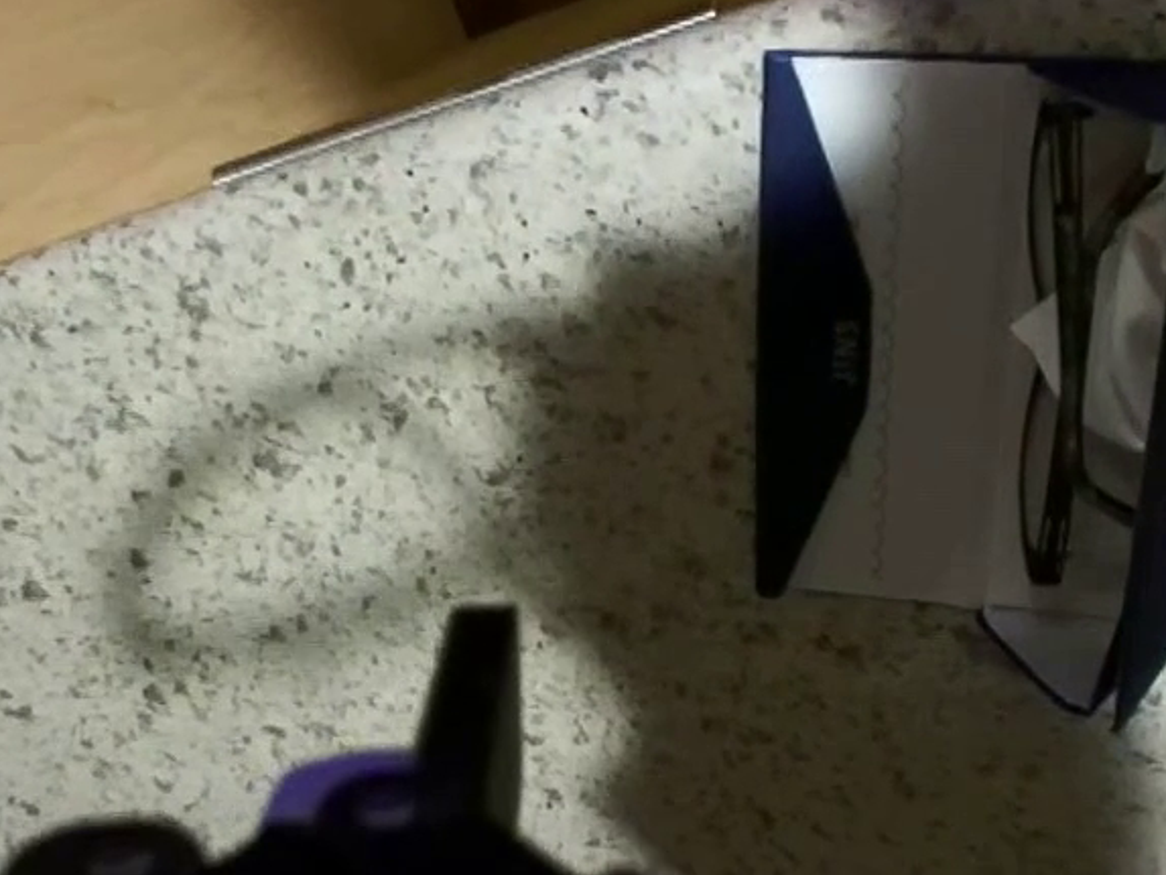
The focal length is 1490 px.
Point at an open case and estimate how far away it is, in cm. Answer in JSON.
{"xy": [941, 344], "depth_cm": 42.2}
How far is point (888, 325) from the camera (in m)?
0.423
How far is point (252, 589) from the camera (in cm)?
54.3
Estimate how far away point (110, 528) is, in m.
0.547
